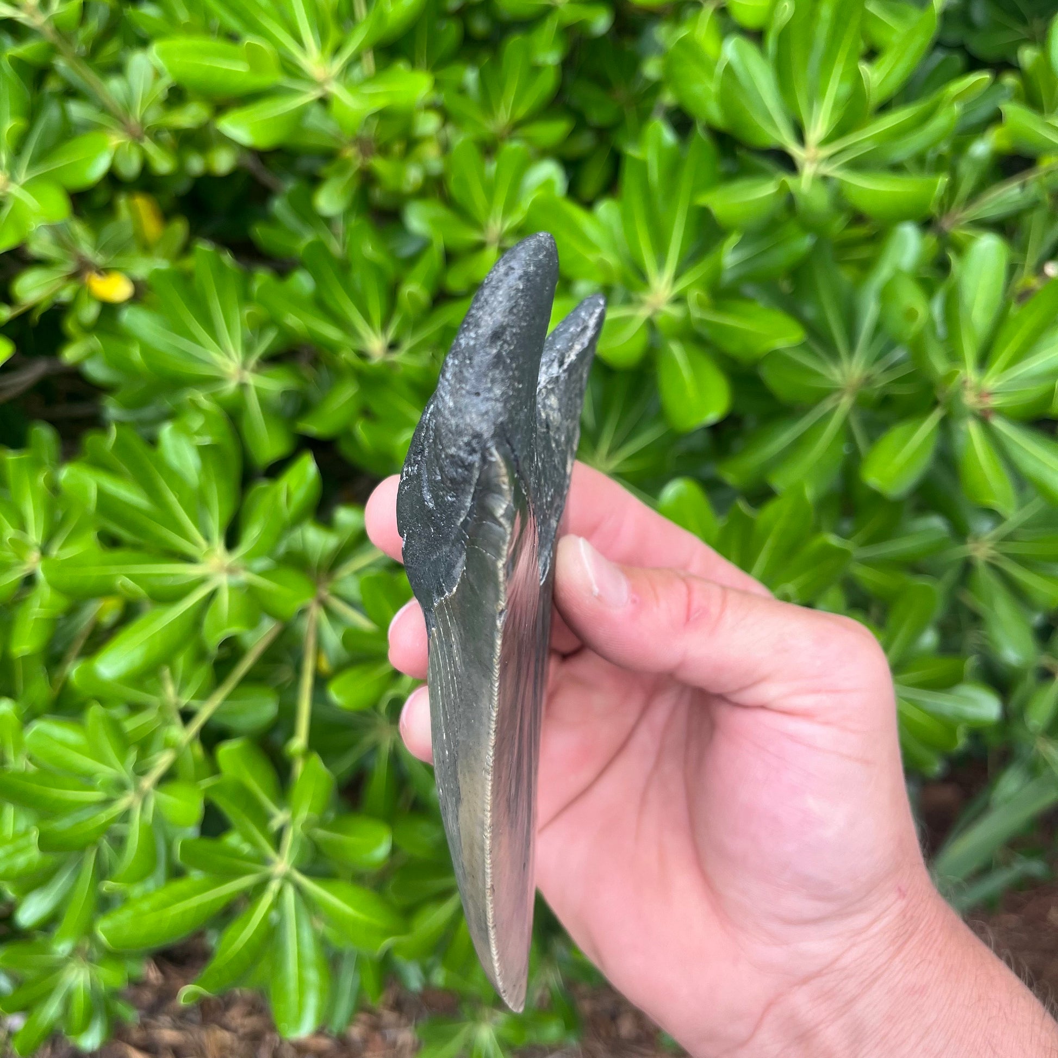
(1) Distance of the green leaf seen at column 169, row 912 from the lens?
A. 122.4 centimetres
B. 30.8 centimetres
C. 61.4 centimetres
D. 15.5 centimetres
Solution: B. 30.8 centimetres
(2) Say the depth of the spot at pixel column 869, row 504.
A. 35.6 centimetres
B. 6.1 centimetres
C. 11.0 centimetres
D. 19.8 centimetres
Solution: A. 35.6 centimetres
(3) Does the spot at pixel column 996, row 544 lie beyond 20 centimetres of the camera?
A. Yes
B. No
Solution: A. Yes
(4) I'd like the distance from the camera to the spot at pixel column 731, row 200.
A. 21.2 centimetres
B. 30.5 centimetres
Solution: B. 30.5 centimetres
